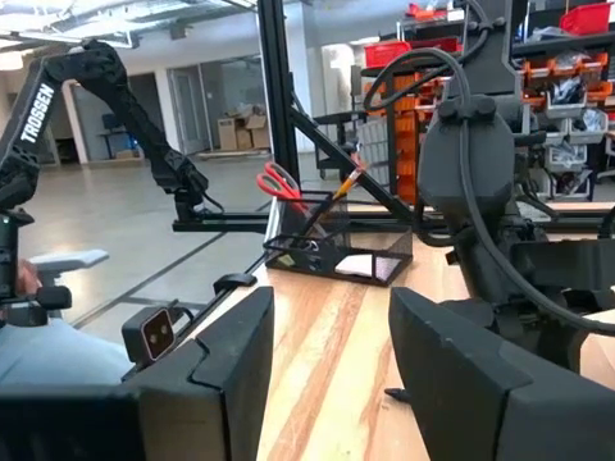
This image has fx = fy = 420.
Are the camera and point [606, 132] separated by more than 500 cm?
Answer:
No.
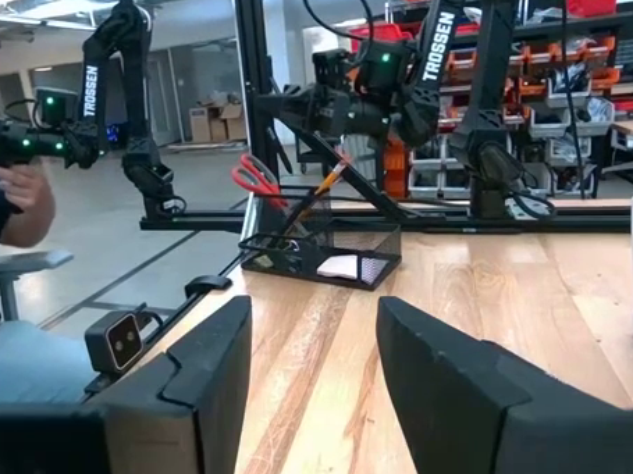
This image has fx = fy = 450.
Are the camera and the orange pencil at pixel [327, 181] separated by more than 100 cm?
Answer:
No.
